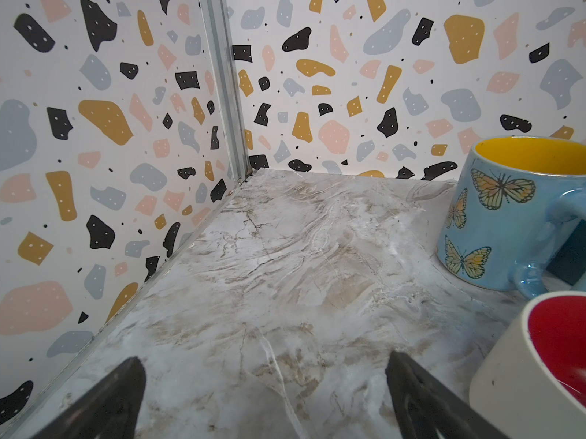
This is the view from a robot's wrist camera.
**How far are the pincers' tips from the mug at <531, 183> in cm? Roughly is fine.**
23 cm

